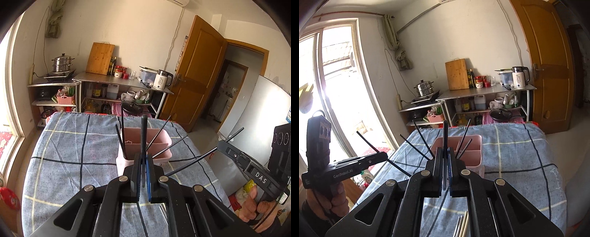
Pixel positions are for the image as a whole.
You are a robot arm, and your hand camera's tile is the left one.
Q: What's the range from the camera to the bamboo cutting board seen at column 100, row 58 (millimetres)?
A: 1186 mm
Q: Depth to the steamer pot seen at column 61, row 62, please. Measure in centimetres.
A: 84.8 cm
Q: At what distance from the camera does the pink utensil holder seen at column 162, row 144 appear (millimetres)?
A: 339 mm
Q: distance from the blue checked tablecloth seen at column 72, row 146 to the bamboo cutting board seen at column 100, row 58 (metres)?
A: 1.317 m
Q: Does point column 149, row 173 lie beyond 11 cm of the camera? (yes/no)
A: no
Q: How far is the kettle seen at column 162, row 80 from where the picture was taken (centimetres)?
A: 121.5 cm
